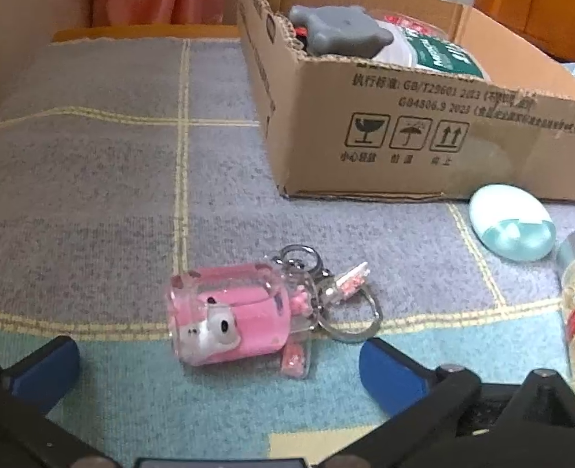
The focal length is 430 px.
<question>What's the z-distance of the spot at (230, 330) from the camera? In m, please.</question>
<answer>That's 0.137 m.</answer>
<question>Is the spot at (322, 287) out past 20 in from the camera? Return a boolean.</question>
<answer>false</answer>
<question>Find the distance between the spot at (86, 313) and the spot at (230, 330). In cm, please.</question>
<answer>About 6.2 cm, straight-line.</answer>
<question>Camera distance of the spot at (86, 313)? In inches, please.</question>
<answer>Approximately 6.1 in.</answer>
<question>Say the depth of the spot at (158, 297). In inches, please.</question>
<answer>Looks like 6.6 in.</answer>
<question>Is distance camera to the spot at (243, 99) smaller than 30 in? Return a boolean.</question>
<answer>true</answer>
